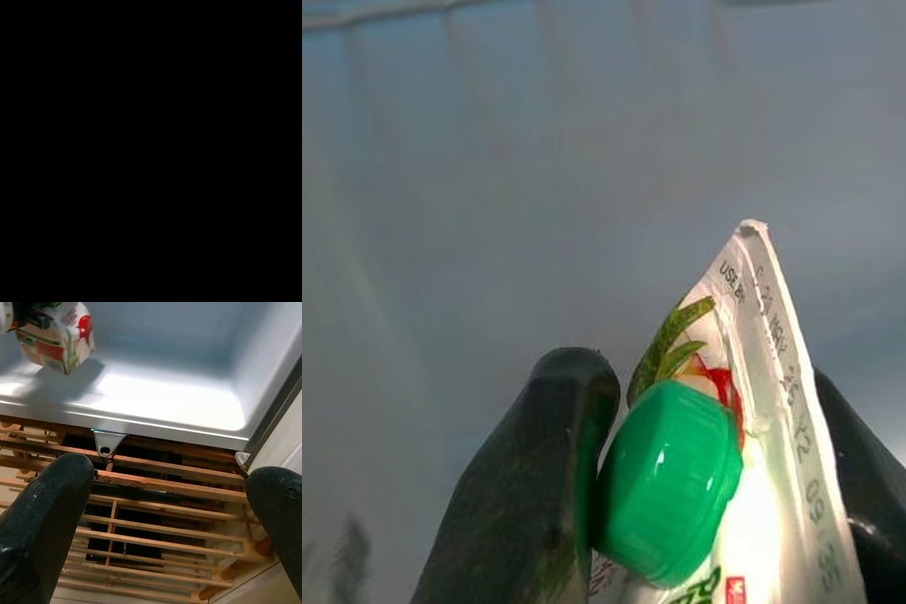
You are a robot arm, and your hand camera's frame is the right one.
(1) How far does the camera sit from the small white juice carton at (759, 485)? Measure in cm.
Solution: about 6.7 cm
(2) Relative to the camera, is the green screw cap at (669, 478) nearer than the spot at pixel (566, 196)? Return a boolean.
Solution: true
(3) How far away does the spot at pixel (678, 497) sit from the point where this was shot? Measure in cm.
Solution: about 6.4 cm
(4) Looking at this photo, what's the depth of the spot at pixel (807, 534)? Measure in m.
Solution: about 0.060 m
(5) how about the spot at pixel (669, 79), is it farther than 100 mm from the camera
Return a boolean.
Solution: true
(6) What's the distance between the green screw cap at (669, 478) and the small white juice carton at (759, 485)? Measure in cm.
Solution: about 1.3 cm
